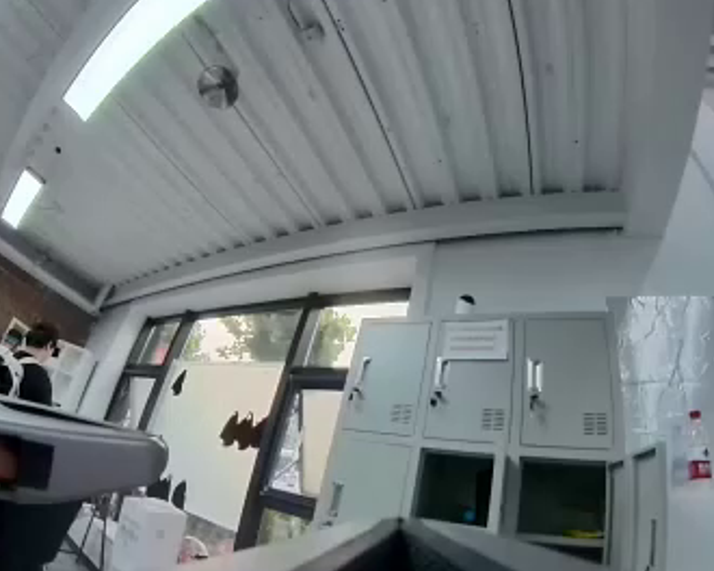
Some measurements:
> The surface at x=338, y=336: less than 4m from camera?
Yes.
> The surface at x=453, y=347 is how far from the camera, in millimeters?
1039mm.
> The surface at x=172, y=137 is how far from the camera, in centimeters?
203.6cm.
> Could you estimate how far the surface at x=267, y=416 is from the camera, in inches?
84.4in.
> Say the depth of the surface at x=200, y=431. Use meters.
2.376m.
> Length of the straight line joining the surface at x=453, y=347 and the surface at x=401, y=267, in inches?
44.4in.
